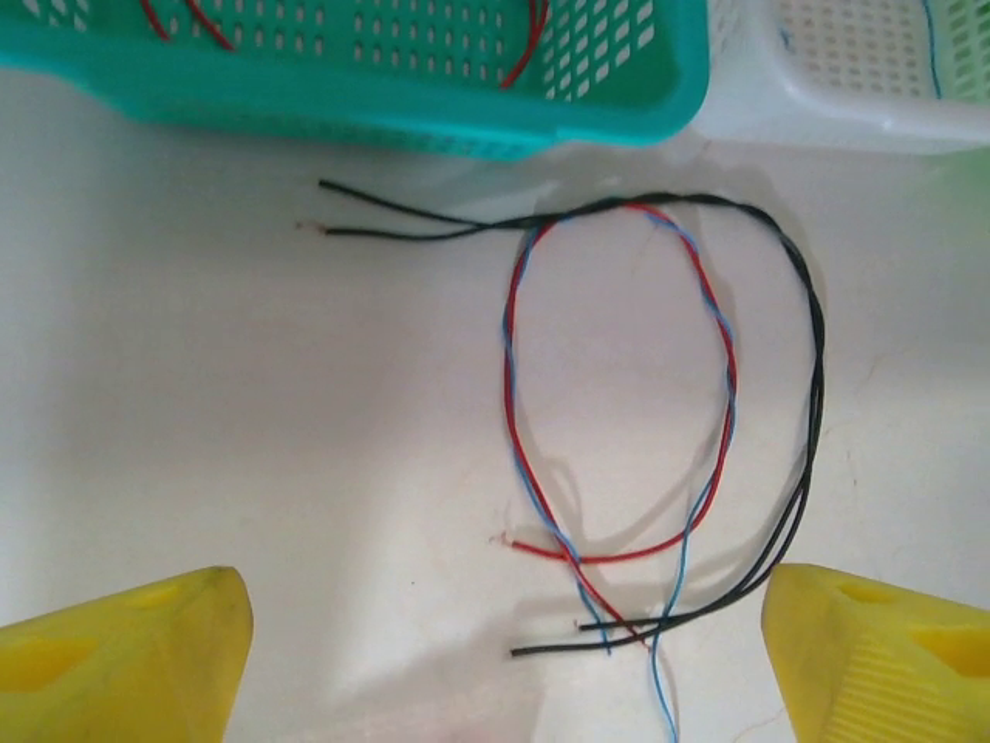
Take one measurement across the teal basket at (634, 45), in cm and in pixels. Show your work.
Real size ≈ 20.7 cm
Opposite edges: (68, 79), (707, 79)
Size in pixels = 707 - 68 = 639 px
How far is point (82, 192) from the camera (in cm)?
25.7
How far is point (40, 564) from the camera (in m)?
0.239
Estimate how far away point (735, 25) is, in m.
0.244
